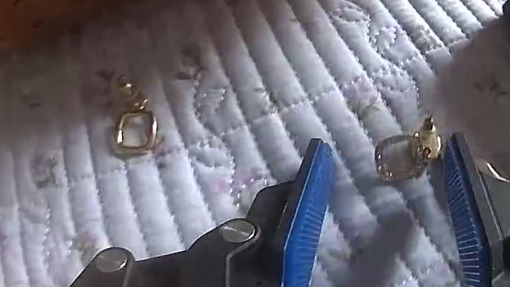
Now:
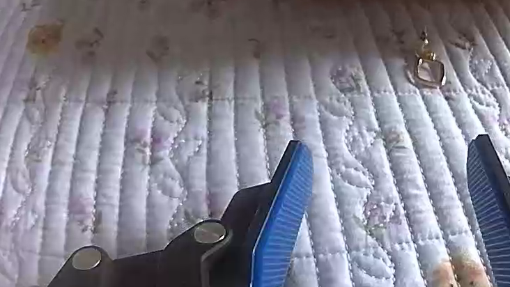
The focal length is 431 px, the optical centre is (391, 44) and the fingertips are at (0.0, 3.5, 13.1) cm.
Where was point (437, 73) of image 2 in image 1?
[145, 131]
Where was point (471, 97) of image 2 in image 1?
[193, 156]
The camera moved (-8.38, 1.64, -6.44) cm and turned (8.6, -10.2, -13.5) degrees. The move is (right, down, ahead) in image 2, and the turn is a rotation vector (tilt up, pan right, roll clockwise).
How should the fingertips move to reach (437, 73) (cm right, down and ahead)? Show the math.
In image 1: (145, 131)
Lens distortion: too large to triangulate
Depth by eye ≈ 19.4 cm
Right of the camera = (x - centre x) × depth / focal length = (437 - 391) × 19.4 / 431 = 2.1 cm
Down from the camera = (y - centre y) × depth / focal length = (73 - 44) × 19.4 / 431 = 1.3 cm
Offset = (right, down, depth) - fingertips = (2.1, 1.3, 19.4) - (0.0, 3.5, 13.1) = (2.1, -2.2, 6.3) cm
If I closed now, would that point be between the fingertips? no
